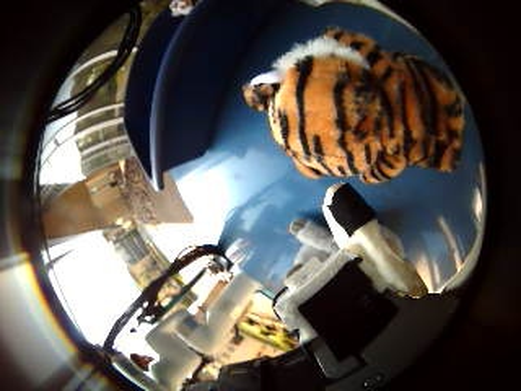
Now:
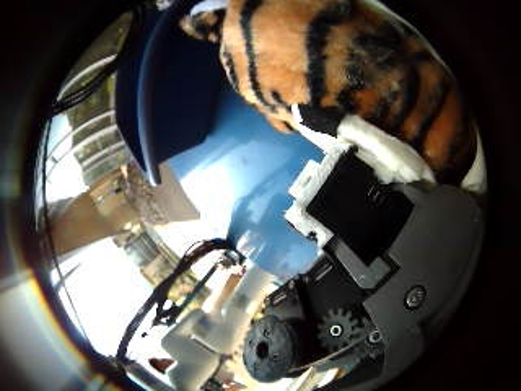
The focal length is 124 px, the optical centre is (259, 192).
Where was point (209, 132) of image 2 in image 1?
[209, 145]
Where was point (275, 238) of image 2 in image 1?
[265, 248]
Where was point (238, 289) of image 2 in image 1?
[224, 294]
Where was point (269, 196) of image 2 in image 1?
[262, 207]
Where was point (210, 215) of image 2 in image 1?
[203, 221]
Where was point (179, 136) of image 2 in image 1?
[184, 145]
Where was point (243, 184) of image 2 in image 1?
[239, 195]
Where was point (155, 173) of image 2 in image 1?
[159, 180]
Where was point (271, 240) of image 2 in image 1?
[259, 249]
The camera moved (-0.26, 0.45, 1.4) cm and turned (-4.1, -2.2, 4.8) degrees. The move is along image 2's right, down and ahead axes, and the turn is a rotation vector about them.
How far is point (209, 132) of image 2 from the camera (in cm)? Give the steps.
Match in image 1: (209, 145)
Lens distortion: too large to triangulate
Depth by eye ~ 16.4 cm
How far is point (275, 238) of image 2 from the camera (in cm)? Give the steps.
Match in image 1: (265, 248)
Lens distortion: small
Corrected for the turn = (265, 248) rotated by (4.1, 2.2, -4.8) degrees = (274, 237)
Shift in x = 274 - 275 = -1 px, too small to triangulate
Depth by eye ~ 21.5 cm
